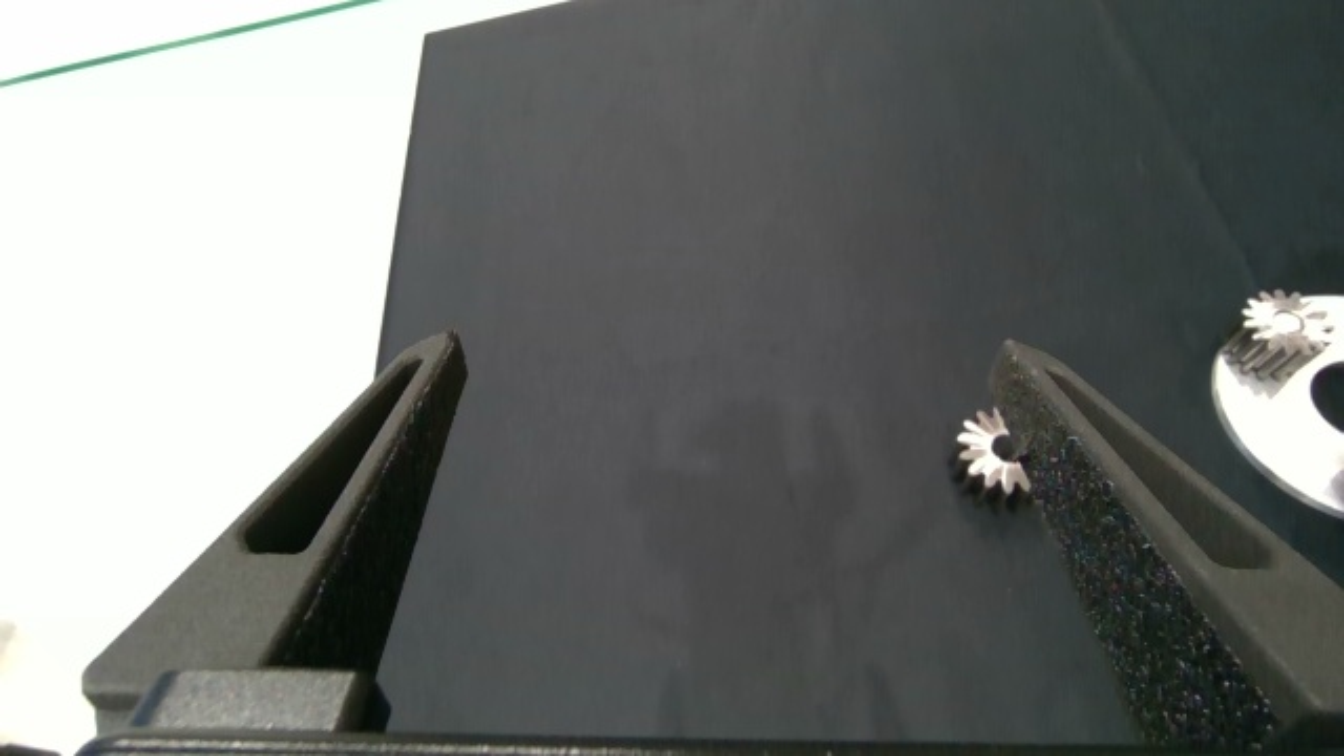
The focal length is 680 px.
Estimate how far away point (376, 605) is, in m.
0.09
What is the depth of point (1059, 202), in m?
0.47
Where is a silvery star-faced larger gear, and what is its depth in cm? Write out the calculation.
Position in the image: (988, 439)
Endpoints: (974, 420), (1002, 490)
Size in the image = √((1002 - 974)² + (490 - 420)²) = 75 px
Actual size ≈ 4.1 cm
Distance from the camera = focal length · actual size / size in the image = 680 · 4.1 / 75 = 37.2 cm
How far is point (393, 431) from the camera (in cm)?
9.6
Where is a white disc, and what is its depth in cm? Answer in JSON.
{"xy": [1275, 427], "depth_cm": 37.3}
